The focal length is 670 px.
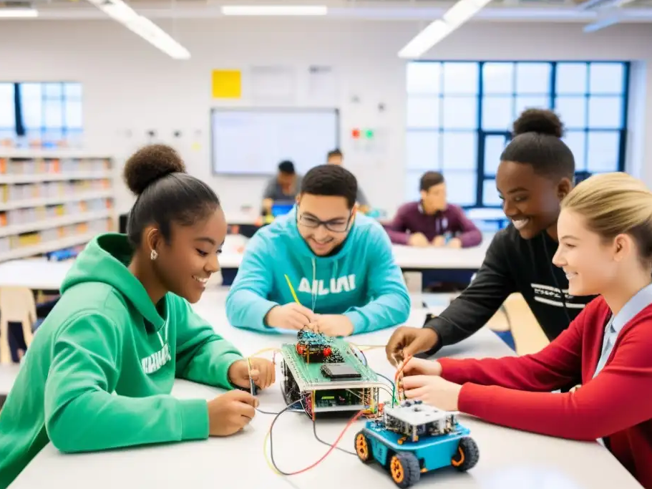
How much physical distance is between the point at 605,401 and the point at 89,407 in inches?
35.9

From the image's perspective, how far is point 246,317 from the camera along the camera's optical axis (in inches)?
83.6

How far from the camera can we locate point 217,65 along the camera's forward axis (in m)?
8.58

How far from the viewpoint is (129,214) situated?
1.50 metres

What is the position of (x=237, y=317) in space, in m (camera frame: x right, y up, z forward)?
(-0.29, -0.24, 2.17)

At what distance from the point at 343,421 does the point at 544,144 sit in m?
1.12

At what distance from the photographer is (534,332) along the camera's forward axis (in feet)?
14.2

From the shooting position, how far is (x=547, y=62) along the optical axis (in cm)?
880

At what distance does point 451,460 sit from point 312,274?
1.32 metres

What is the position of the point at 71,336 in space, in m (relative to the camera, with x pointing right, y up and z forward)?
(-0.47, -0.17, 1.22)

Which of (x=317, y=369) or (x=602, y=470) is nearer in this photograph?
(x=602, y=470)

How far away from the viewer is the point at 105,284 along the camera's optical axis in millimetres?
1373

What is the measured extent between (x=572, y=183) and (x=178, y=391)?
4.39 ft

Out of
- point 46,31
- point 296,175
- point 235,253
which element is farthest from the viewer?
point 46,31

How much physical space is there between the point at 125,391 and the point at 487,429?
2.46 feet

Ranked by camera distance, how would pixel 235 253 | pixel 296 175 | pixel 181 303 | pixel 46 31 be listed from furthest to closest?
pixel 46 31
pixel 296 175
pixel 235 253
pixel 181 303

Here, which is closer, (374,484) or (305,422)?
(374,484)

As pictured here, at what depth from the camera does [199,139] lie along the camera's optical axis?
8644mm

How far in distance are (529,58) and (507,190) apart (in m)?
7.31

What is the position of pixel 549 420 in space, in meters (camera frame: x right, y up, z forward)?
(0.42, -0.33, 1.26)

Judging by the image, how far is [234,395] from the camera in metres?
1.29

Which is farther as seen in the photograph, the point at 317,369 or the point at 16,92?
the point at 16,92

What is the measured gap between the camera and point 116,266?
1390mm
